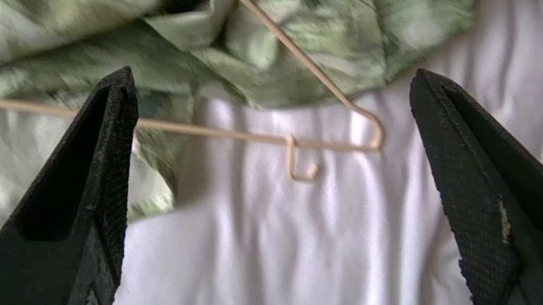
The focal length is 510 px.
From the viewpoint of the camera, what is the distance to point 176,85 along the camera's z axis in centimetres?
28.1

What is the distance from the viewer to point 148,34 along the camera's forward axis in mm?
268

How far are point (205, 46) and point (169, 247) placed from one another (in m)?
0.126

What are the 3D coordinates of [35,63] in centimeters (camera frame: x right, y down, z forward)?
(-11.8, -4.4, 24.4)

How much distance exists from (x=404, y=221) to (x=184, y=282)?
0.162m

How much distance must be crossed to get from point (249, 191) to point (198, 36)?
0.109m

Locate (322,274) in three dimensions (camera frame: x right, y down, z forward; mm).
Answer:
(35, 84, 364)

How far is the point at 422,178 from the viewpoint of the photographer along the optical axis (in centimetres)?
37.5

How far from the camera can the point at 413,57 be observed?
312 mm

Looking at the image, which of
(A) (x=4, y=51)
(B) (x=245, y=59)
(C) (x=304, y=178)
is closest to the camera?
(A) (x=4, y=51)

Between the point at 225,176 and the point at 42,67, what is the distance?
12.6 cm

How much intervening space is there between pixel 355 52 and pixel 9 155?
0.658ft

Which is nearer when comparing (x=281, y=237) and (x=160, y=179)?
(x=160, y=179)

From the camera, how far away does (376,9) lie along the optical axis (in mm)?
293

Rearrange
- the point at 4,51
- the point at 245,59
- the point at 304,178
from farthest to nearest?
the point at 304,178
the point at 245,59
the point at 4,51

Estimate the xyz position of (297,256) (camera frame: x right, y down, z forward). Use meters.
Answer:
(0.017, 0.070, 0.353)

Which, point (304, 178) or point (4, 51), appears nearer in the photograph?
point (4, 51)

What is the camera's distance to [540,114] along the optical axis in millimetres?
406

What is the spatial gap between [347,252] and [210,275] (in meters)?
0.099

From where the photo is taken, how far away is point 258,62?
291 mm

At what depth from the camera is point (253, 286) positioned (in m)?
0.345

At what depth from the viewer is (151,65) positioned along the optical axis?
0.272 meters

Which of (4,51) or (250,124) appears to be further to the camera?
(250,124)
